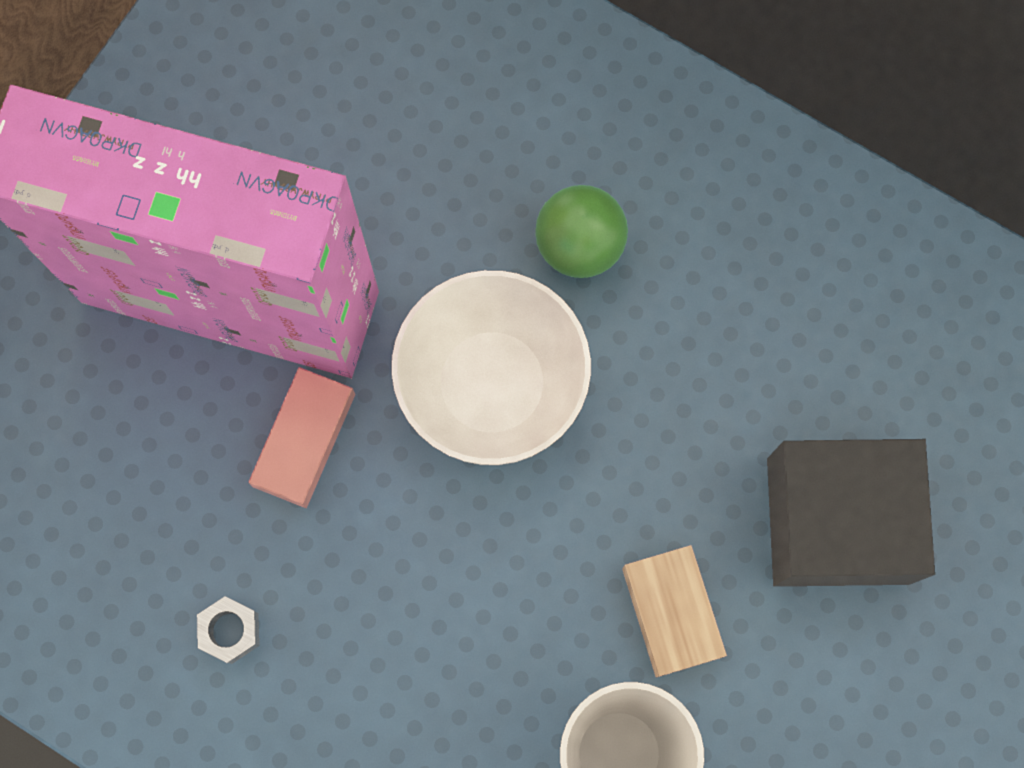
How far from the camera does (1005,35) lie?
1.141m

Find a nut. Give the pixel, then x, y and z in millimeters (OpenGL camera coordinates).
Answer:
(208,625), at (-171, -136, -902)

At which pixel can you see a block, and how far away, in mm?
[673, 611], 899 mm

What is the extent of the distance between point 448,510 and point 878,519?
0.803 ft

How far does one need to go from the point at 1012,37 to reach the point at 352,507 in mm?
588

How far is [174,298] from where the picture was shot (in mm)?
871

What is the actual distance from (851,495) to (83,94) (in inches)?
20.60

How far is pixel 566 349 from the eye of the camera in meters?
0.931

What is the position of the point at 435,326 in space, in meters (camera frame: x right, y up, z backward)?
(-0.045, 0.034, -0.937)

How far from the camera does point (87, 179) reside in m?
0.761

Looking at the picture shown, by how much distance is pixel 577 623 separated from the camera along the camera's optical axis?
919mm

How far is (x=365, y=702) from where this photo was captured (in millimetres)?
909

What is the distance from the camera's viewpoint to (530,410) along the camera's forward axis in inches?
37.06

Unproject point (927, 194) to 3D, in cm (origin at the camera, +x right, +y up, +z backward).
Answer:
(25.4, 11.6, -97.6)

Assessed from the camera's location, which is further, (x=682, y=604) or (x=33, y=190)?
(x=682, y=604)

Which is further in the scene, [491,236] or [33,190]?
[491,236]

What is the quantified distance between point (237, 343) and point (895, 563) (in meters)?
0.397

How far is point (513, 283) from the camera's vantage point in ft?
3.028

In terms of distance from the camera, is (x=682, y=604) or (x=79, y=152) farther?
(x=682, y=604)
